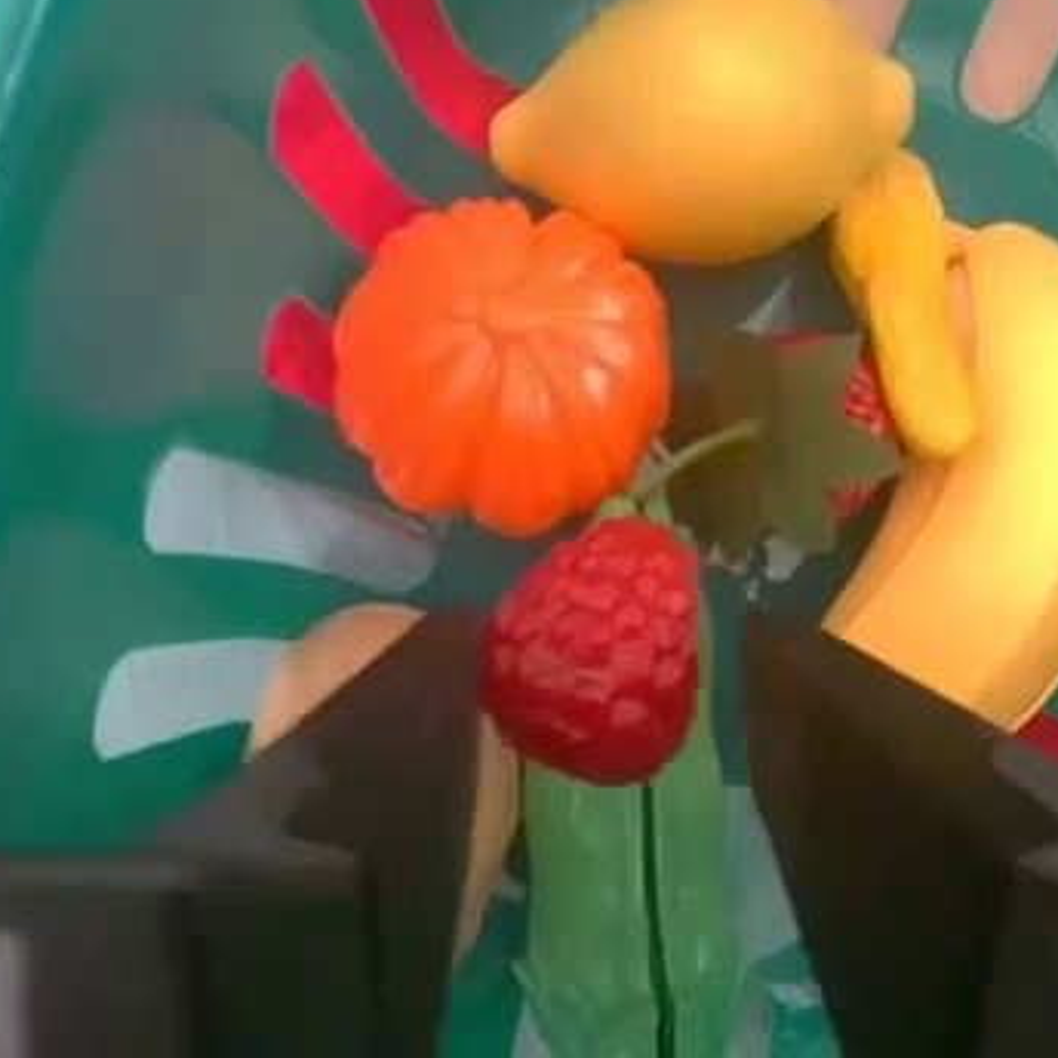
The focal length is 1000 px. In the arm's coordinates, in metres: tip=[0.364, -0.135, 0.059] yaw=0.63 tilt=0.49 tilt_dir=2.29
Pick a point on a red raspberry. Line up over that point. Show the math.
Red raspberry: pixel (592, 644)
Where the gripper would land: (596, 669)
Error right in the image ~ -0.002 m
Error up in the image ~ 0.003 m
Image right, in the arm's axes = (cos(yaw), sin(yaw)) = (cos(0.63), sin(0.63)) = (0.808, 0.589)
Image up, in the arm's axes = (-sin(yaw), cos(yaw)) = (-0.589, 0.808)
Move = error right * image right + error up * image up = -0.002 * (0.808, 0.589) + 0.003 * (-0.589, 0.808) = (-0.003, 0.001) m
Target = tip + move = (0.364, -0.135) + (-0.003, 0.001) = (0.361, -0.134) m
Distance to move = sqrt((-0.003)**2 + 0.001**2) = 0.003 m
Lined up already (within 0.02 m)? 0.003 < 0.02, so yes
